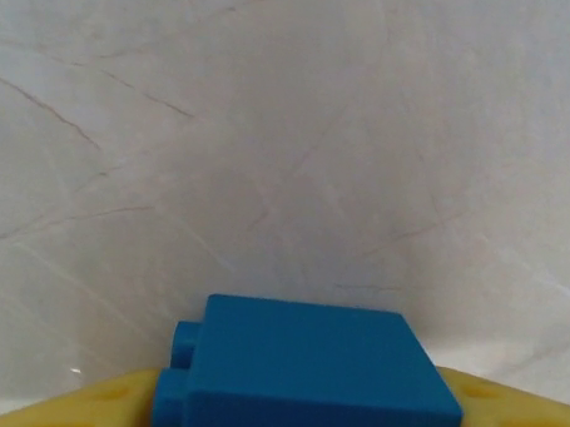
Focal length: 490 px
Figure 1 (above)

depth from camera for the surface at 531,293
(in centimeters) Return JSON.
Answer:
{"estimate_cm": 10.2}
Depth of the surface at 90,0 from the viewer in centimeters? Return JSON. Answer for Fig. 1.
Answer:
{"estimate_cm": 8.0}
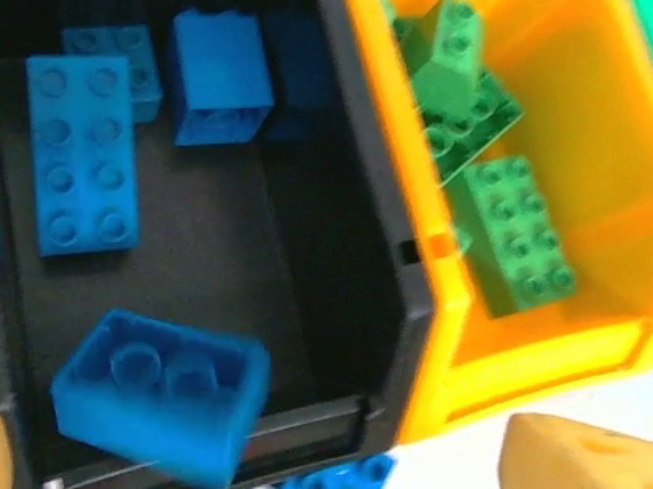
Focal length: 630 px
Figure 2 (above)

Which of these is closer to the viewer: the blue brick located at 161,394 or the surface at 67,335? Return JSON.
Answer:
{"estimate": "blue brick located at 161,394"}
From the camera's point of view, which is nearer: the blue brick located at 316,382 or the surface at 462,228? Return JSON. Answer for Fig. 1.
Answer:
{"estimate": "blue brick located at 316,382"}
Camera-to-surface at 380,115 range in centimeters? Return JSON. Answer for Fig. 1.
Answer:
{"estimate_cm": 9.0}
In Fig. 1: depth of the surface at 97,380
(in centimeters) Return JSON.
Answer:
{"estimate_cm": 9.7}
